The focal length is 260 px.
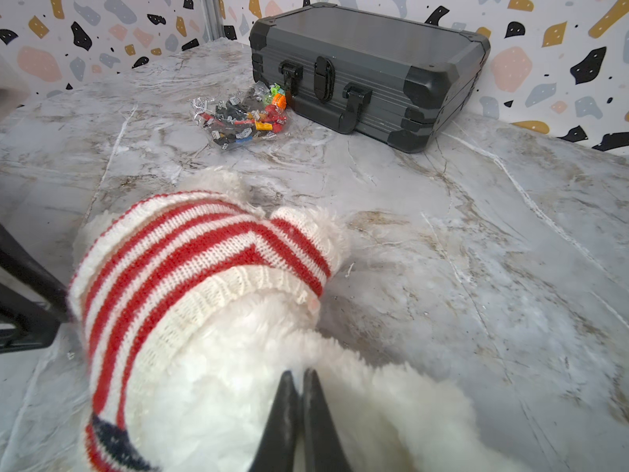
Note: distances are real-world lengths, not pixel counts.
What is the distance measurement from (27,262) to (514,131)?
0.581 m

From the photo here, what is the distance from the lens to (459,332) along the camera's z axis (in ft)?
0.745

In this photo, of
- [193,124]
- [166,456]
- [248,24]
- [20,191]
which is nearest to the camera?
[166,456]

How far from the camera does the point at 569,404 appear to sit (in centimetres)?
20.1

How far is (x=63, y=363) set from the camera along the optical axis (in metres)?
0.192

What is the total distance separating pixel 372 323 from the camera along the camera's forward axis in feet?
0.745

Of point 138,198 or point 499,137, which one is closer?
point 138,198

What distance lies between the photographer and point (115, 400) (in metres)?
0.106

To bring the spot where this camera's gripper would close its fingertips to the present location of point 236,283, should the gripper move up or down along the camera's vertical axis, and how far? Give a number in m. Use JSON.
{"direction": "up", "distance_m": 0.030}

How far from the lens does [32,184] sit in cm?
31.0

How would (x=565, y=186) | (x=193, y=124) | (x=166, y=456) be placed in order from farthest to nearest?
(x=193, y=124) > (x=565, y=186) > (x=166, y=456)

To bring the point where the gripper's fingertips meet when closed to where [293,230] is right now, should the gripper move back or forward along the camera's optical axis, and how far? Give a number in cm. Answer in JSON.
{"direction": "forward", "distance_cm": 5.6}

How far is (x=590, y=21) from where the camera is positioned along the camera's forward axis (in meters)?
0.379

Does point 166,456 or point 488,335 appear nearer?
point 166,456

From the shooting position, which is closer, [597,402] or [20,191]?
[597,402]

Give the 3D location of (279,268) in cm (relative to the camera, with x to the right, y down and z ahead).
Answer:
(-1.7, 1.5, 12.9)

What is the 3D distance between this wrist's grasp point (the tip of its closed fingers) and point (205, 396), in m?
0.034

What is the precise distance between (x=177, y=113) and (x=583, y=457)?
0.573m

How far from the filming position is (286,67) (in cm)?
40.5

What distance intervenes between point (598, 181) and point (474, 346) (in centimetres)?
31.6

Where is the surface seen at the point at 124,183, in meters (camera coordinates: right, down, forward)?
(-0.239, -0.061, 0.319)

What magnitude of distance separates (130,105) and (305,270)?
0.491 meters

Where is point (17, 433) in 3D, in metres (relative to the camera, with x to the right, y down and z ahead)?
(-0.196, 0.122, 0.166)

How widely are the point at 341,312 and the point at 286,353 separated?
0.444 feet

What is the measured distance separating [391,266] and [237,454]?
0.207 metres

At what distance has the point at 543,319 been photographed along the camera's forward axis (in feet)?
0.786

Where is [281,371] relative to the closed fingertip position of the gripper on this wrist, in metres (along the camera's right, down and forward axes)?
(-0.006, -0.003, 0.002)
